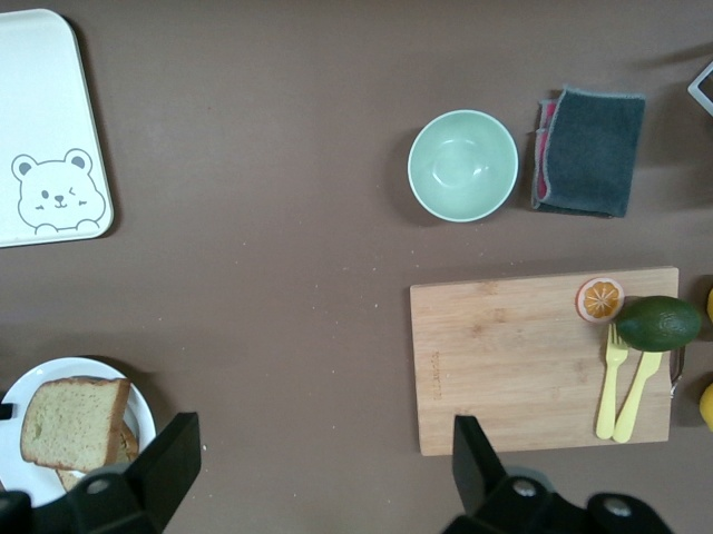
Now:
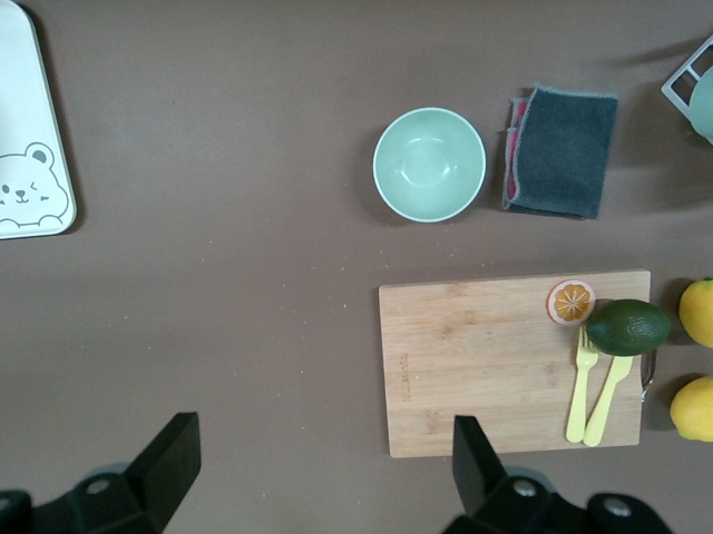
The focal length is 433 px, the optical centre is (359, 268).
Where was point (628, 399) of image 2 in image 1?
[657, 396]
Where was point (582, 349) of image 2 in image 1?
[611, 346]
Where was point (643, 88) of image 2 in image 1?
[669, 88]
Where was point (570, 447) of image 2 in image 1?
[600, 444]
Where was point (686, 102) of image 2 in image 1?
[712, 102]
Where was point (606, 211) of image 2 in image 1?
[634, 210]
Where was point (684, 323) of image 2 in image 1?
[711, 319]
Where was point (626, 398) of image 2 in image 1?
[655, 395]
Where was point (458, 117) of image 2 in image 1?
[490, 119]
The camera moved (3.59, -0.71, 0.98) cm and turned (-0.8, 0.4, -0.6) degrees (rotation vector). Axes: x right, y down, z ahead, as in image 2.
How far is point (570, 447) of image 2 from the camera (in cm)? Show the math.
Match in image 1: (600, 444)
Lens distortion: small
Corrected for the turn = (600, 444) rotated by (0.8, -0.4, 0.6) degrees = (593, 439)
Disparity in x = 593 − 570 = 23 px
Pixels from centre = 593 − 359 = 234 px
Depth = (focal length × move right − pixels from centre × move ahead) / disparity = (433 × 3.59 − 234 × 0.98) / 23 = (1554.47 − 229.32) / 23 = 1325.15 / 23 = 57.6 cm
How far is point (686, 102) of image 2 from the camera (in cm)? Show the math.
Match in image 1: (712, 102)
Lens distortion: small
Corrected for the turn = (712, 102) rotated by (0.8, -0.4, 0.6) degrees = (711, 100)
Disparity in x = 711 − 686 = 25 px
Pixels from centre = 711 − 359 = 352 px
Depth = (focal length × move right − pixels from centre × move ahead) / disparity = (433 × 3.59 − 352 × 0.98) / 25 = (1554.47 − 344.96) / 25 = 1209.51 / 25 = 48.4 cm
